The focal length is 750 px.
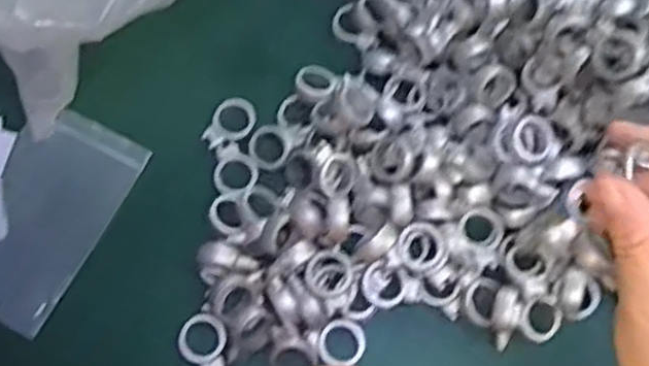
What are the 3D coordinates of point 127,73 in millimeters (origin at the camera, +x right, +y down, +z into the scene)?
(-127, -71, 482)

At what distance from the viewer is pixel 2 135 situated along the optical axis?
484 mm

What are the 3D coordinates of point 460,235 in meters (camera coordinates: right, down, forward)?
(0.079, 0.030, 0.437)

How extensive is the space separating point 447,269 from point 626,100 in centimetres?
13.5

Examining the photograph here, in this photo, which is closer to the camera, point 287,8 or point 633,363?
point 633,363

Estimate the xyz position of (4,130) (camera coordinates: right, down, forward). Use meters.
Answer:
(-0.204, -0.034, 0.484)

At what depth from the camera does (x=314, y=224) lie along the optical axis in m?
0.430

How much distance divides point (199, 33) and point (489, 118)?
0.630ft

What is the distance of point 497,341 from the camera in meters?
0.429

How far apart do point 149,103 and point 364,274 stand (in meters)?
0.174

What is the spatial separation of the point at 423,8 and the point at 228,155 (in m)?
0.153

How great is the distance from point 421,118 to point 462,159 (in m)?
0.046

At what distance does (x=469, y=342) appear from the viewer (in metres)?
0.436

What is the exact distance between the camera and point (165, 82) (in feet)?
1.570

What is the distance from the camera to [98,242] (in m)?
0.462

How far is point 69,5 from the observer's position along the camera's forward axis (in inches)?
14.04

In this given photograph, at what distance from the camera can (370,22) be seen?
1.587 feet

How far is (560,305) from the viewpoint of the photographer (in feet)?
1.408

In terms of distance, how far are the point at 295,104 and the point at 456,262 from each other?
13.8 cm
